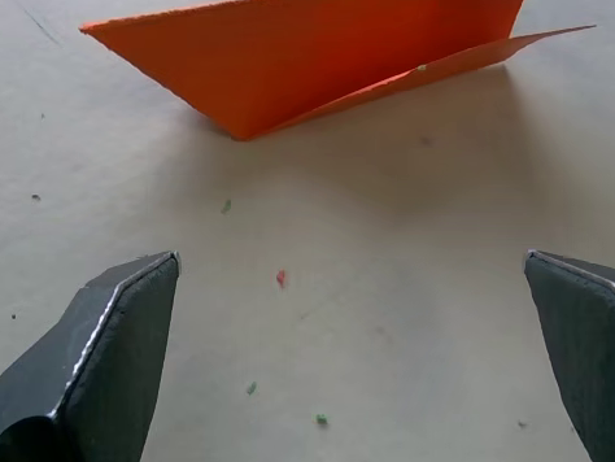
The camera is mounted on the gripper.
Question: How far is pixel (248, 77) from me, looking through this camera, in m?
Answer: Around 0.135 m.

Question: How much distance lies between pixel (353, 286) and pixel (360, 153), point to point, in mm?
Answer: Around 44 mm.

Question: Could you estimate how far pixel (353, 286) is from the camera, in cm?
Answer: Around 13.4 cm.

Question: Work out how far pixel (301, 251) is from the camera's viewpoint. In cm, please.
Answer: Around 13.6 cm.

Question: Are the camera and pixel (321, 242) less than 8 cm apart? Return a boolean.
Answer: False

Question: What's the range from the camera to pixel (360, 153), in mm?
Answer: Around 157 mm.

